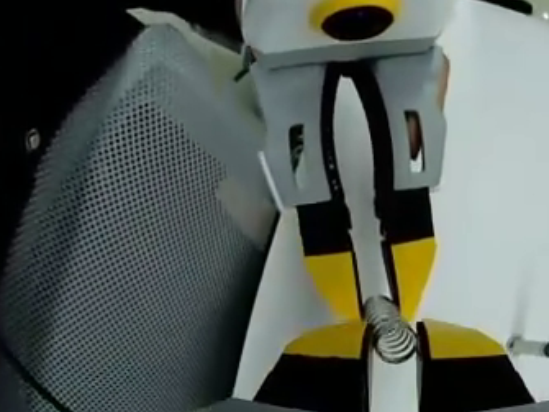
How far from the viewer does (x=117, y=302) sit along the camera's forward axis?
0.680 ft

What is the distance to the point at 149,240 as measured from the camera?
0.224 meters

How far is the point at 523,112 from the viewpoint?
27.4 centimetres

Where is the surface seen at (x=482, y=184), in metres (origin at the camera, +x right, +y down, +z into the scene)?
(0.178, -0.017, 0.262)

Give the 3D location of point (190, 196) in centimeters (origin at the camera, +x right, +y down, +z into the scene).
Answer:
(-6.0, -0.6, 24.4)

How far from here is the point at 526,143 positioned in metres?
0.263

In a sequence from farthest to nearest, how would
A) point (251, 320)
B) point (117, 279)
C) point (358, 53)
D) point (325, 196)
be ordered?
point (251, 320)
point (117, 279)
point (325, 196)
point (358, 53)

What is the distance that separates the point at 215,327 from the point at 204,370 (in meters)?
0.041

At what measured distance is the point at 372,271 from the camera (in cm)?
26.2

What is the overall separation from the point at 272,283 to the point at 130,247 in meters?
0.118

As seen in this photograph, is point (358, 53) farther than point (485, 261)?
No

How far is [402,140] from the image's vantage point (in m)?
0.137

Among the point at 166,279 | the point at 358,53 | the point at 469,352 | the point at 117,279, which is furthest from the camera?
the point at 166,279

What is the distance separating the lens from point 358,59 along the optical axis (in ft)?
0.433

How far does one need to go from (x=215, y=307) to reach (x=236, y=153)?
0.125 metres

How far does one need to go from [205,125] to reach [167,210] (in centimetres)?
6.3

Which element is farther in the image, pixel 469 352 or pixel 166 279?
pixel 166 279

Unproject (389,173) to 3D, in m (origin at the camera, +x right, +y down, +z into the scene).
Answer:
(0.049, -0.014, 0.142)

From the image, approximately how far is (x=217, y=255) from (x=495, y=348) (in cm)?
22.4

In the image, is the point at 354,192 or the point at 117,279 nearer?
the point at 117,279

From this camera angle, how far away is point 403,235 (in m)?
0.143

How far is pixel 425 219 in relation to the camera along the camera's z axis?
14.0cm

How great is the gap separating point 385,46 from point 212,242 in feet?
0.638
